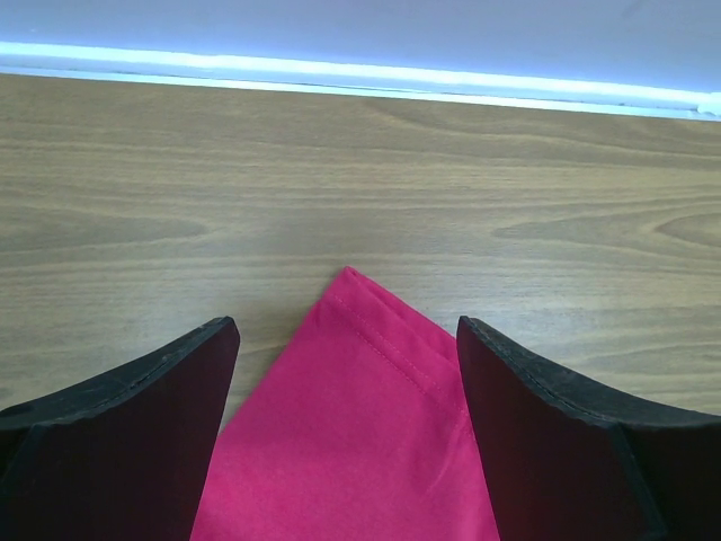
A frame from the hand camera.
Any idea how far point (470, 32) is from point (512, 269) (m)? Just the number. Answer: 0.119
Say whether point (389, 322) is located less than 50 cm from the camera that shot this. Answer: yes
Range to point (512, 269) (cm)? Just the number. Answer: 23.6
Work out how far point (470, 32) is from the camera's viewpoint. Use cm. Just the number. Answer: 20.2
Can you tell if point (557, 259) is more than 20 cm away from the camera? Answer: yes
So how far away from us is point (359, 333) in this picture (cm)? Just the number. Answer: 22.2
